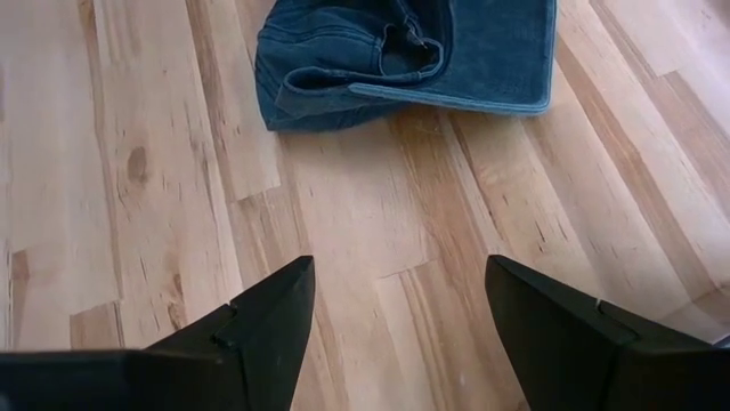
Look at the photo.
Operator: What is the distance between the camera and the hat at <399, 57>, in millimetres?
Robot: 280
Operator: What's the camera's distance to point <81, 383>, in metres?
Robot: 0.035
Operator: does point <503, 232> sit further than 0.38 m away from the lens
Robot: No.
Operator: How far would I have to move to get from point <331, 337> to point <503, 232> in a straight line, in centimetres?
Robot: 13.2
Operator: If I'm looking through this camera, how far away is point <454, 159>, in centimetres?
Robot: 26.3
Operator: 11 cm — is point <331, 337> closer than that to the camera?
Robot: No.
